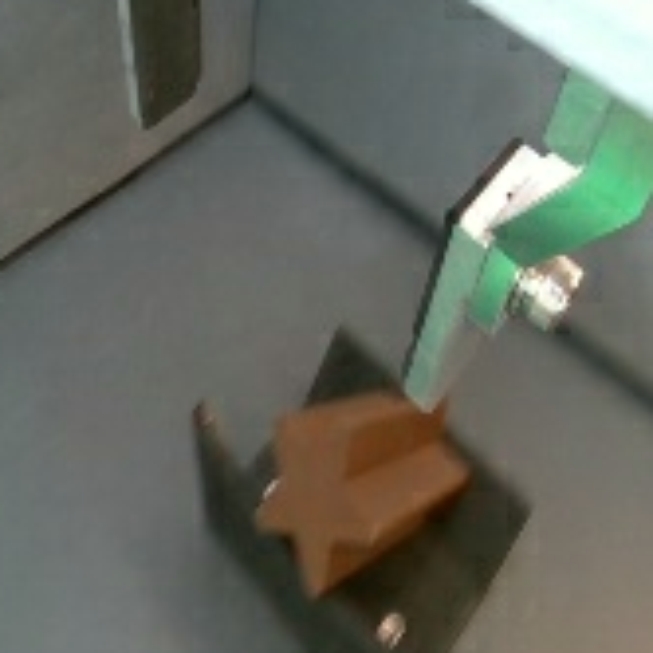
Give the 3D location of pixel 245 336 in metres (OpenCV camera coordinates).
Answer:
(-0.051, 0.005, 0.388)

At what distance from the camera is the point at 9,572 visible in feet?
0.964

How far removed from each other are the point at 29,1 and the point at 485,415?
1.201 ft

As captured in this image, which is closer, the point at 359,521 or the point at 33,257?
the point at 359,521

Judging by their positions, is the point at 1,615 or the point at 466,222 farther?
the point at 1,615

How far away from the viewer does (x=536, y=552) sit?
1.075ft

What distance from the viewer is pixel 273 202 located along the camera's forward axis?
456 mm

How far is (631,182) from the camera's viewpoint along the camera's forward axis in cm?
9.3

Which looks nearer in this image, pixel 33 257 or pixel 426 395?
pixel 426 395

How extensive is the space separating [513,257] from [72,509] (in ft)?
0.914

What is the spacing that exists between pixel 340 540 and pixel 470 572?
107 mm

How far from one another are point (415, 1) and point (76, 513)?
35.0 cm

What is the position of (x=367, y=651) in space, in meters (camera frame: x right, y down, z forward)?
(0.015, 0.091, 0.232)

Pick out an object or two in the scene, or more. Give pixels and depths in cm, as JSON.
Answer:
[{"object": "fixture", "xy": [403, 603], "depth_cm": 30.0}]

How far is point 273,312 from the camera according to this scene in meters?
0.399

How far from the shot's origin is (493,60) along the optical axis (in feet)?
1.417

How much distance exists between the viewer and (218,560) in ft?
1.014

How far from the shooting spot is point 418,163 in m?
0.448
